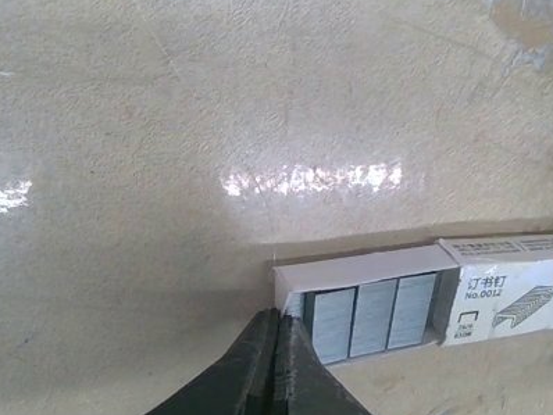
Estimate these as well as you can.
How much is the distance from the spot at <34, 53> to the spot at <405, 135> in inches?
3.8
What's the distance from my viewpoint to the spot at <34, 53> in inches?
5.0
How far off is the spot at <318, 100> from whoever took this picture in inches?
5.8
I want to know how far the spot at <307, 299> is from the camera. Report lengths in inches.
5.7
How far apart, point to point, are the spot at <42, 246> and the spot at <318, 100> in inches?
3.2
